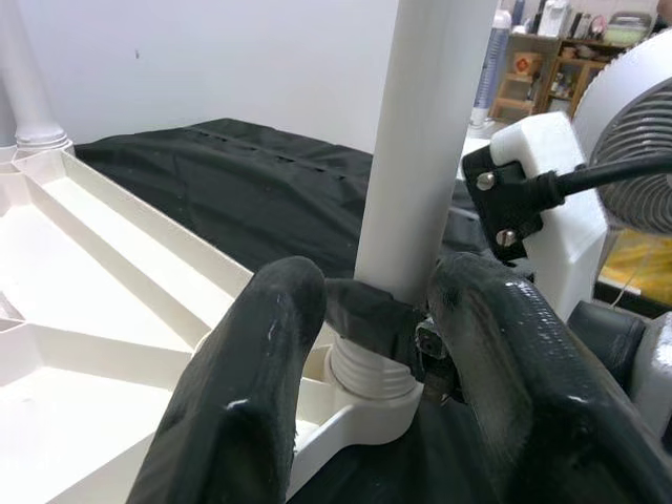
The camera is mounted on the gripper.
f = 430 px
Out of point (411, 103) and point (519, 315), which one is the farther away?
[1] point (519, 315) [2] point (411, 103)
[2] point (411, 103)
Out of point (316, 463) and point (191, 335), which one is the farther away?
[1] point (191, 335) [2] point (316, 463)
[1] point (191, 335)
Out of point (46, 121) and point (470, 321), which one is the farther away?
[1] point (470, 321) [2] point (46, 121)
[2] point (46, 121)
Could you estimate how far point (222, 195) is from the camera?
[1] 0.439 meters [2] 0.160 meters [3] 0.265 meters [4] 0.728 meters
[1] 0.439 meters
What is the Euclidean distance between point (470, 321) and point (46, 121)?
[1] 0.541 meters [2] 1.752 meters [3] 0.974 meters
[1] 0.541 meters
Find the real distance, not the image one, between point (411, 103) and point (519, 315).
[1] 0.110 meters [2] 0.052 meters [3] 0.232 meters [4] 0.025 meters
[1] 0.110 meters
